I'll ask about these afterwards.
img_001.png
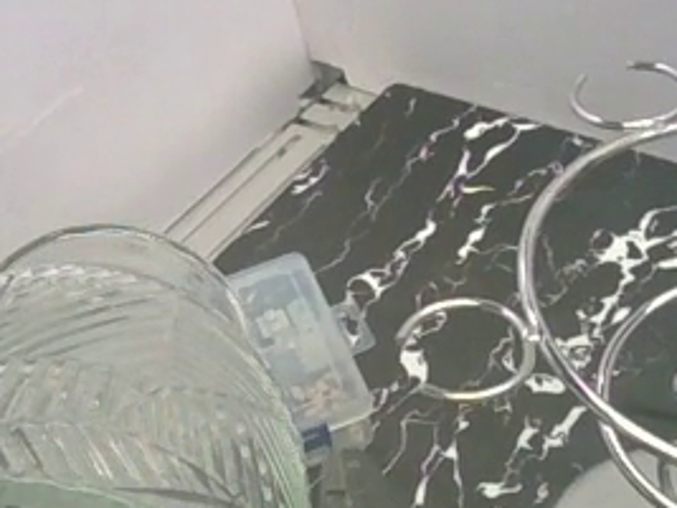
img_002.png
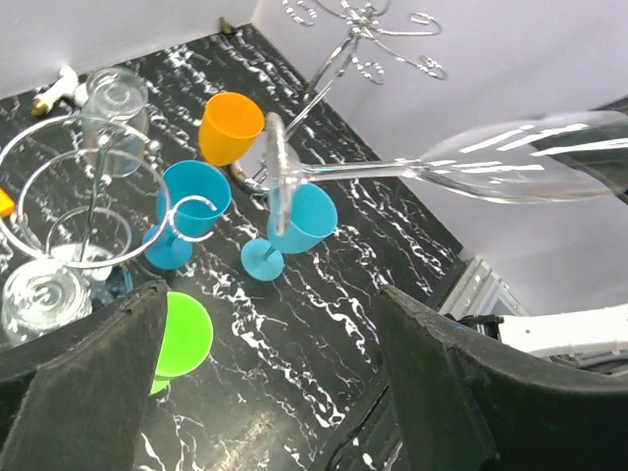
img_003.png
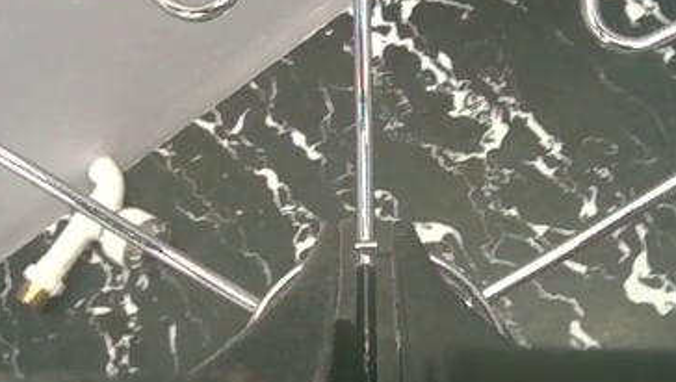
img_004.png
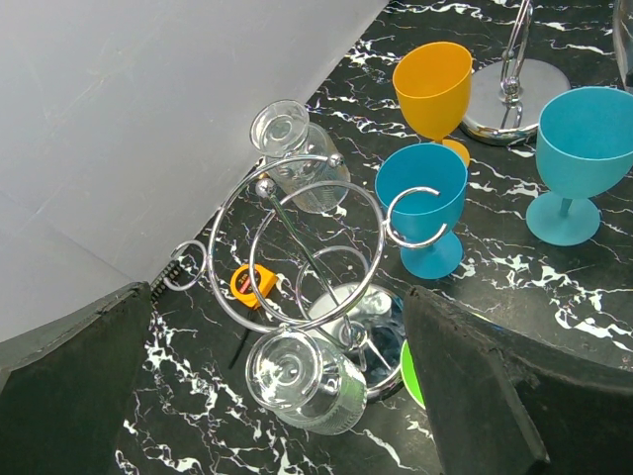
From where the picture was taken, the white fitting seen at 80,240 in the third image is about 55 centimeters away.
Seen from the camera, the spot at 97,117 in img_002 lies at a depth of 38 centimeters.
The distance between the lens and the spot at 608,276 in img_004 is 48 centimeters.
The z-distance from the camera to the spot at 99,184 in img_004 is 53 centimeters.
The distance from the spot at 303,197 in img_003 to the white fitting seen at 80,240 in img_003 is 15 centimeters.
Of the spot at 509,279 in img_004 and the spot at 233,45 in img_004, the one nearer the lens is the spot at 509,279 in img_004.
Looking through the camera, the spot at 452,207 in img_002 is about 93 centimeters away.
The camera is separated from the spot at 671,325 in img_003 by 47 centimeters.
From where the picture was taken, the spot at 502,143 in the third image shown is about 53 centimeters away.
